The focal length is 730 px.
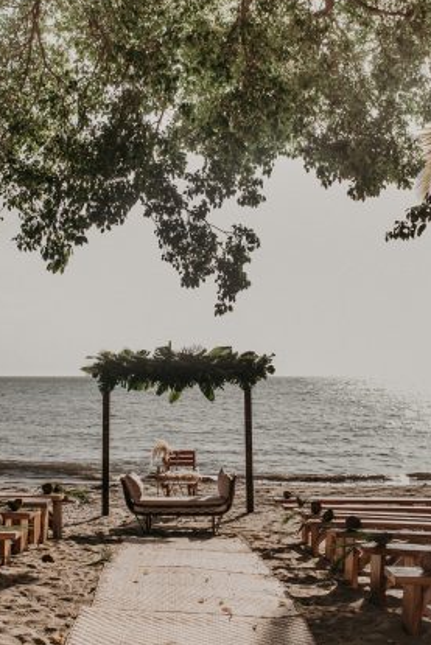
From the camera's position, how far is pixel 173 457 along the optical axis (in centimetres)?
2000

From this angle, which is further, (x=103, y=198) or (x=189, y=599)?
(x=103, y=198)

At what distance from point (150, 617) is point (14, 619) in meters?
1.14

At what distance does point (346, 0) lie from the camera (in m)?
10.6

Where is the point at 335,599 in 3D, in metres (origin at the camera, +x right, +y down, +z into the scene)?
(1.16, 2.69, 7.21)

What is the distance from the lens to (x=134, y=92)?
10417 millimetres

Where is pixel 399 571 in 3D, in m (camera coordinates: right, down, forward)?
(1.39, 1.88, 5.64)

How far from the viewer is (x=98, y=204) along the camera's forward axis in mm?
10643

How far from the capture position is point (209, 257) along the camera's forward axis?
12520 millimetres

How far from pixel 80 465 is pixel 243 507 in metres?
19.4

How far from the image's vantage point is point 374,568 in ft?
22.9

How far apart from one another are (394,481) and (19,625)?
25280mm

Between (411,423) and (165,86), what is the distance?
65220 mm

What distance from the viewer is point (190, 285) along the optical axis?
12.5 metres

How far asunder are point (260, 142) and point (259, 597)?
690 centimetres

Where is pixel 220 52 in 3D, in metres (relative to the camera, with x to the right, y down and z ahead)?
(0.06, -3.64, 9.65)

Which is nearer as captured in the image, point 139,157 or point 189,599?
point 189,599

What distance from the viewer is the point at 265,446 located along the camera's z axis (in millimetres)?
45219

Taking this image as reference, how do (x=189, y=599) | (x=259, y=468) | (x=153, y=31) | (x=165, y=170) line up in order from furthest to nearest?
(x=259, y=468), (x=165, y=170), (x=153, y=31), (x=189, y=599)

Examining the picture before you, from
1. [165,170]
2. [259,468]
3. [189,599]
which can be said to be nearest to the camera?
[189,599]

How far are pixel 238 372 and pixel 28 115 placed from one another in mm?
6395

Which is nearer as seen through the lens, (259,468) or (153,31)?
(153,31)

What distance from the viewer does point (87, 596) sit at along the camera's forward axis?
7.00 m
